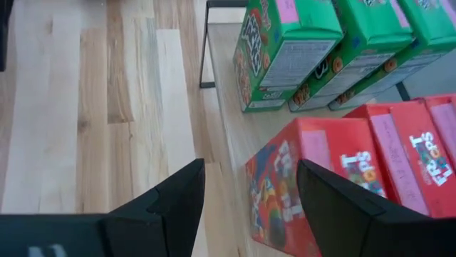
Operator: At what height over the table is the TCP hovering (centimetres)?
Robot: 26.9
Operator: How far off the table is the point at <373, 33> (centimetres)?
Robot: 27.2
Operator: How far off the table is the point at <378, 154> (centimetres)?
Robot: 27.0
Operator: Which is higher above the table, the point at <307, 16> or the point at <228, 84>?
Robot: point at <307, 16>
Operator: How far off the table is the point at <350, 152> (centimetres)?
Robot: 27.4
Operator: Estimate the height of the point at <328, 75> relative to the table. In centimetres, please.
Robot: 22.4
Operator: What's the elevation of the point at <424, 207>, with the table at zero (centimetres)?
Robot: 27.3
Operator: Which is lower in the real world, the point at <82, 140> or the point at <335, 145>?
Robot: point at <82, 140>
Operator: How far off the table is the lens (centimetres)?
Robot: 37.4
